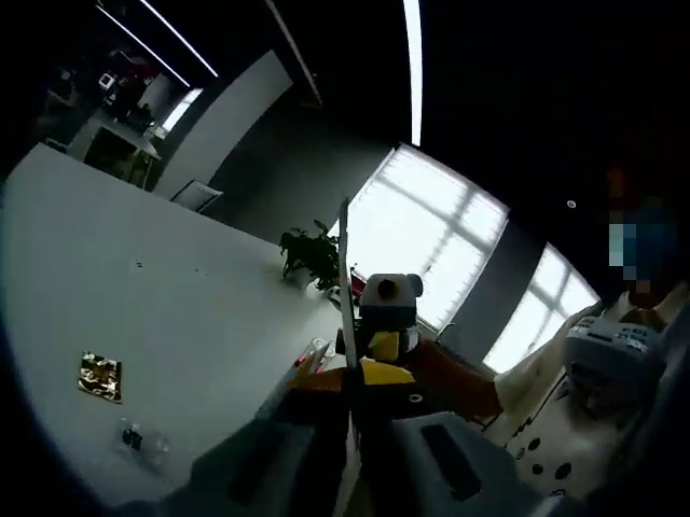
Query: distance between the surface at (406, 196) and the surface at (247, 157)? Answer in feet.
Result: 8.2 feet
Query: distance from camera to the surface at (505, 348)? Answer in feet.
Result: 6.9 feet
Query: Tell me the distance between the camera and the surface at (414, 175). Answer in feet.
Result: 8.8 feet
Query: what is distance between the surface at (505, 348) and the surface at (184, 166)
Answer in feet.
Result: 14.5 feet
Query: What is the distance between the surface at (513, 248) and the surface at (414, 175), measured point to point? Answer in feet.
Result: 5.1 feet
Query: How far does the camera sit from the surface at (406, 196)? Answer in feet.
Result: 8.7 feet
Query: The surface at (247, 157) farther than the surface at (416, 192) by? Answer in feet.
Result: 1.4 feet
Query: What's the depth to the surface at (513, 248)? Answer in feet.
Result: 7.4 feet
